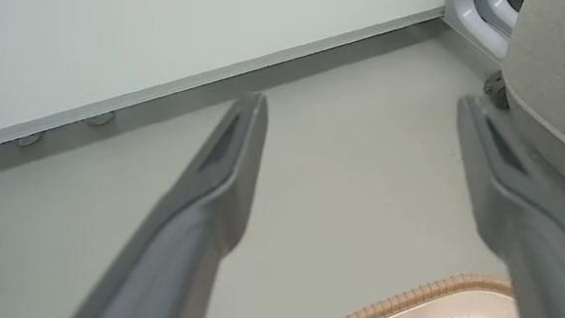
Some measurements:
Input: What depth does the camera see the spot at pixel (394, 44) at? Report lengths in cm. Leave out the unit.
Output: 79.9
Input: Would the spot at pixel (258, 256) be more than 80 centimeters from the camera in this shot? (Y/N)
Output: N
Input: Length of the straight line joining the spot at pixel (58, 65) and the spot at pixel (258, 256)? Report lengths in cm. Leave out the unit.
Output: 31.9
